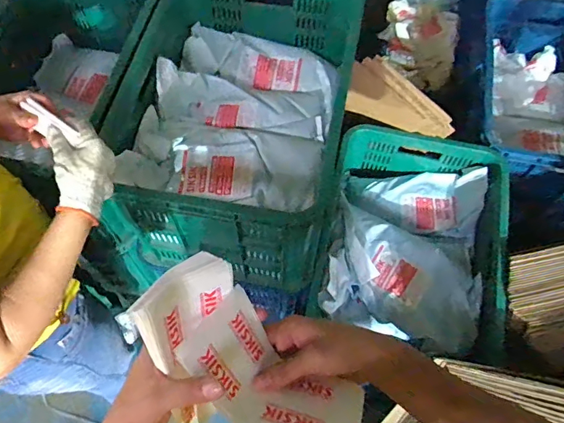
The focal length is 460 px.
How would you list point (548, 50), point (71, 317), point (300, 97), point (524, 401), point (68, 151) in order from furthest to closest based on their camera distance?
point (548, 50) → point (300, 97) → point (524, 401) → point (71, 317) → point (68, 151)

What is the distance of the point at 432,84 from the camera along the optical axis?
4.941ft

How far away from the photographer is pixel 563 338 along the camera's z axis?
845mm

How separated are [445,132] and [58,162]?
0.807m

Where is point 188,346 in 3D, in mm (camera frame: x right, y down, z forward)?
(-76, 109, 363)

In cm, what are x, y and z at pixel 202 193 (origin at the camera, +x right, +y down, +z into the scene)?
(-13.4, -2.9, 76.1)

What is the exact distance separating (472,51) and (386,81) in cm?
47.7

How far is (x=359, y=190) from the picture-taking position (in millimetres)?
1148

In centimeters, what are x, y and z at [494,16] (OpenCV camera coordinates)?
(55.2, -50.7, 126.4)

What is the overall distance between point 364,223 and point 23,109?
2.330ft

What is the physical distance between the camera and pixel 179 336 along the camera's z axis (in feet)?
1.248

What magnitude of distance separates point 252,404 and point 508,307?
666 mm

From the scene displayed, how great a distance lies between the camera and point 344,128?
1107 mm

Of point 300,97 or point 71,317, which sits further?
point 300,97

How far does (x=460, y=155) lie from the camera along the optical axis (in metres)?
1.069

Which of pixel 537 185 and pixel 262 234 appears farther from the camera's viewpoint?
pixel 537 185

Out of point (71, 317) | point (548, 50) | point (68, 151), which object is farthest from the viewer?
point (548, 50)

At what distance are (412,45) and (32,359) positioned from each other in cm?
134.7

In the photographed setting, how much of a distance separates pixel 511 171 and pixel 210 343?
0.969 metres

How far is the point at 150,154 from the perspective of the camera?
2.521 feet

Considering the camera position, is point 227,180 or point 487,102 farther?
point 487,102

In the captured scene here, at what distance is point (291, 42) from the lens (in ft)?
3.139

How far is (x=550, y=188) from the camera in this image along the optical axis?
1.155 meters
